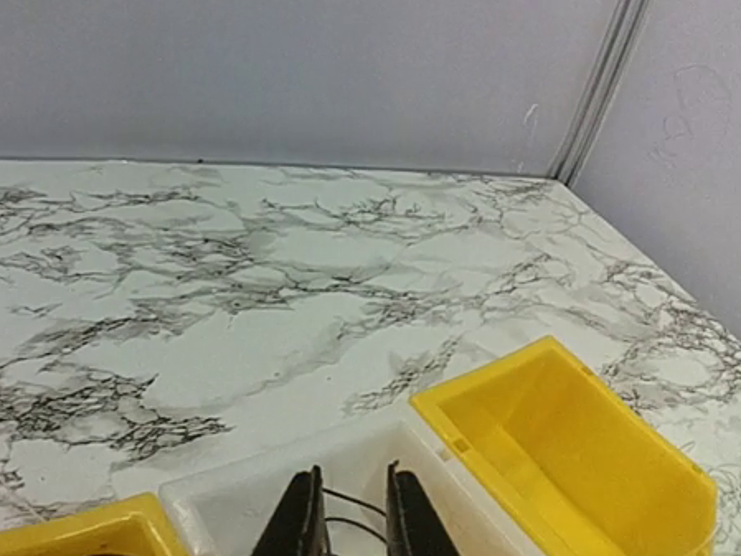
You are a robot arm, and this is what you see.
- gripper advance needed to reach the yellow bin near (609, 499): 11.6 cm.
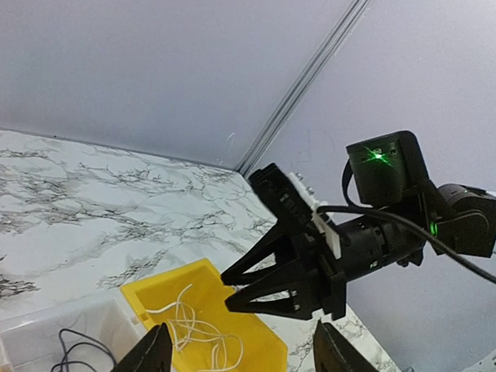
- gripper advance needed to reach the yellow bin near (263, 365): 10.1 cm.
